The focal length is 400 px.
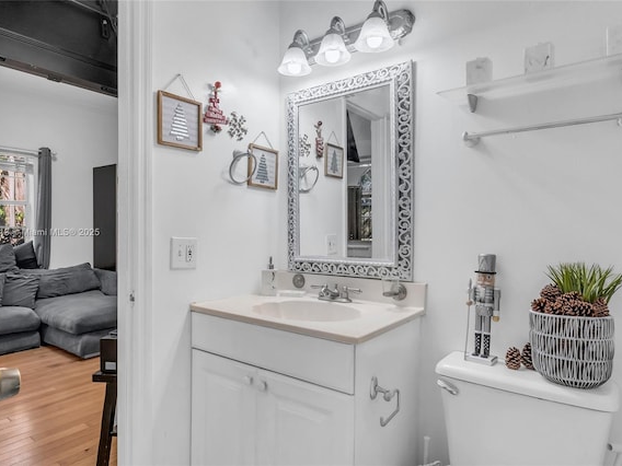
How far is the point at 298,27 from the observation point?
6.42 feet

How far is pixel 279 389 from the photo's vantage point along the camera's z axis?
1337mm

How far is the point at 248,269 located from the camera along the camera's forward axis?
6.11 ft

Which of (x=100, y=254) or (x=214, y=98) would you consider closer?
(x=214, y=98)

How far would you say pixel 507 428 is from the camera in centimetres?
121

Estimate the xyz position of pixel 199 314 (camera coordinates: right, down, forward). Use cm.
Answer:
(-44, 32, 157)

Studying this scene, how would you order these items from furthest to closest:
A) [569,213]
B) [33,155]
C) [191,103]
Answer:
[33,155], [191,103], [569,213]

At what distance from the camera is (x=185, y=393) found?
1.59m

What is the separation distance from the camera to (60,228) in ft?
14.3

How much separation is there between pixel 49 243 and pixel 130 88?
3554mm

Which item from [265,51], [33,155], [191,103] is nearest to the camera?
[191,103]

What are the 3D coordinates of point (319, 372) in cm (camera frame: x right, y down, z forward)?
(3, 44, 125)

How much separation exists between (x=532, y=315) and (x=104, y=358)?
64.5 inches

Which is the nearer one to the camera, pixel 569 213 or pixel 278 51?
pixel 569 213

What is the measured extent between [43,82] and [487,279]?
4.19 meters

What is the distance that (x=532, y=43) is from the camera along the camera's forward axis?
1.39 metres

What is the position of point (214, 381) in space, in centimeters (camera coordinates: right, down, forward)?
(-37, 56, 152)

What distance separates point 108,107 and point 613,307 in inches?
194

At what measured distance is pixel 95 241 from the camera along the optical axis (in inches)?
175

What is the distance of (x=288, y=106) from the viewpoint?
198 centimetres

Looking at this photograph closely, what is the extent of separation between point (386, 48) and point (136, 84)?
0.95 m

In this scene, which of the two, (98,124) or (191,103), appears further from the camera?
(98,124)

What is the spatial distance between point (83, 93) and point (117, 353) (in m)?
3.51
